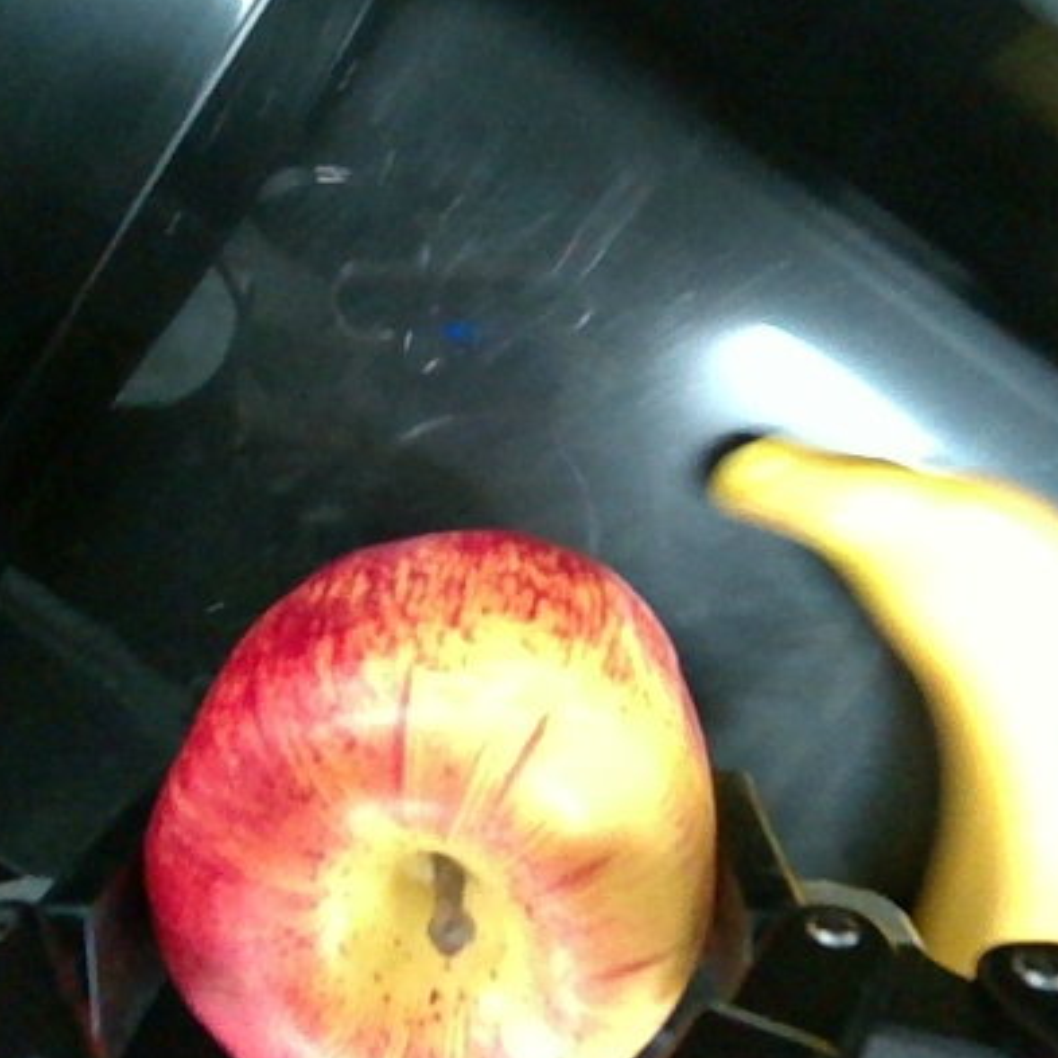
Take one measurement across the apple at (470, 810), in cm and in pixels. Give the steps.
True size ~ 6.5 cm
Edge pixels: (154, 810), (714, 810)
Size in pixels = 714 - 154 = 560 px
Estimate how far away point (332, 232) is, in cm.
21.3
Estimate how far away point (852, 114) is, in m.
0.17
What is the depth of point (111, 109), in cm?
17.8
